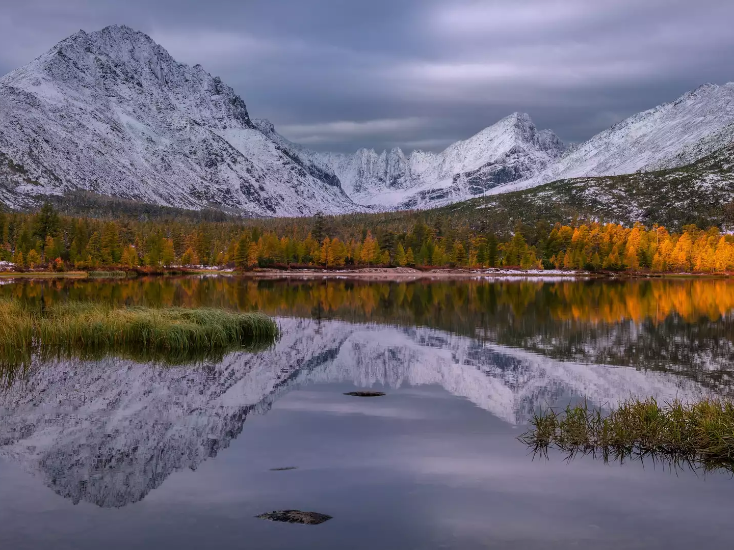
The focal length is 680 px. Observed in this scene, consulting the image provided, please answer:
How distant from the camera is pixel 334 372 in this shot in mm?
30264

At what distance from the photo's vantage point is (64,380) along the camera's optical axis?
2487 cm

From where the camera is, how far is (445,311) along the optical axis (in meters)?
61.5

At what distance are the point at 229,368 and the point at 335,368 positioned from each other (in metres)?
4.96

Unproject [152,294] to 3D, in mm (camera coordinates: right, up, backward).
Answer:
(-23340, -2154, -73816)

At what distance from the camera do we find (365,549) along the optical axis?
38.0 ft

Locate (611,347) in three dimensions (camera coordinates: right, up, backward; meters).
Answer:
(13.29, -3.96, -37.69)

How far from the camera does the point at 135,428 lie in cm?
1907

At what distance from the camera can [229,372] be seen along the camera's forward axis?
92.3ft

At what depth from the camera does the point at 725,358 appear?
109 feet

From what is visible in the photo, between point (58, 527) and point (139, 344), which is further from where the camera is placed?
point (139, 344)

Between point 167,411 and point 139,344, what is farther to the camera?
point 139,344

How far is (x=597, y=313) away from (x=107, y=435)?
158 ft

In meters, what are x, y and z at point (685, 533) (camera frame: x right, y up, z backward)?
(5.83, -4.74, -12.73)

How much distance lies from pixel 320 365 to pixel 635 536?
20481 millimetres

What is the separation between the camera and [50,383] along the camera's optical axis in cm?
2428

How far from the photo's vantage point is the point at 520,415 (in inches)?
859

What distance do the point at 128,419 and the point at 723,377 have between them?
23069mm

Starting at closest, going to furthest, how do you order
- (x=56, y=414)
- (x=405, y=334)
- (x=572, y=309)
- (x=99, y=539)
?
(x=99, y=539) → (x=56, y=414) → (x=405, y=334) → (x=572, y=309)

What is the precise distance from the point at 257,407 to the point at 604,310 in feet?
152

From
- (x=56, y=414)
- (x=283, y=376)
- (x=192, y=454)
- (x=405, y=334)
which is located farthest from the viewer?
(x=405, y=334)

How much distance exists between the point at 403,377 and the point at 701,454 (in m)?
13.8

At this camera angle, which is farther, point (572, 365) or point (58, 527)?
point (572, 365)
